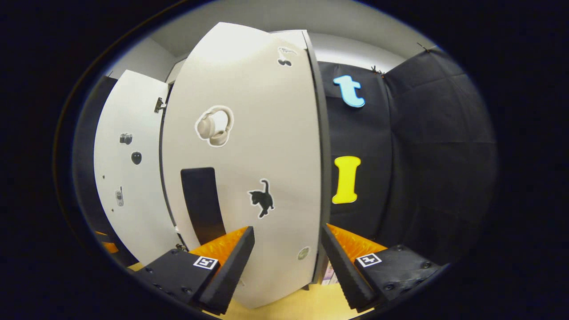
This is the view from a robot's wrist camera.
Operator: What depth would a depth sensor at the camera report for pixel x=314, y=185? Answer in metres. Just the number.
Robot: 0.263
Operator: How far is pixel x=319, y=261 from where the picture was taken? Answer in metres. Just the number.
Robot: 0.281
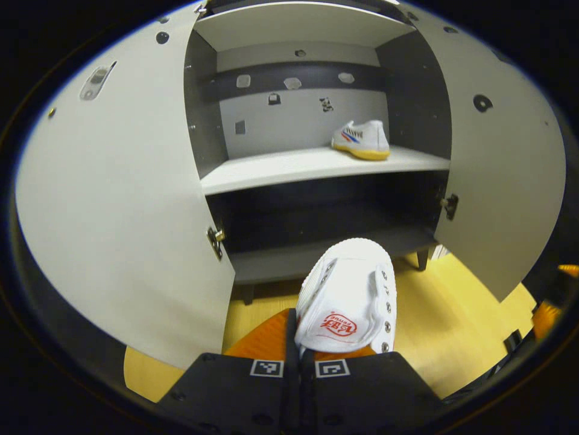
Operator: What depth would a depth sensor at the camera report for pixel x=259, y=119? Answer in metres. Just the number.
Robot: 0.452
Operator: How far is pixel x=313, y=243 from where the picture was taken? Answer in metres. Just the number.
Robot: 0.396
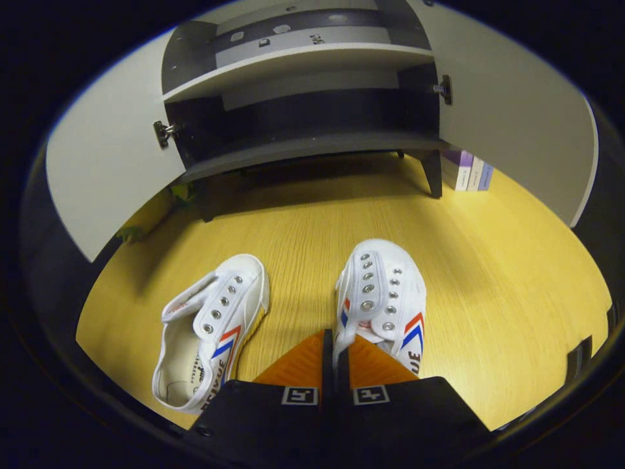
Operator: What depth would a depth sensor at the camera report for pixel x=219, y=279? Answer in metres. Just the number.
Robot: 0.209
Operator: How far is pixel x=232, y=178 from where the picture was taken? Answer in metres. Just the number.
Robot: 0.584
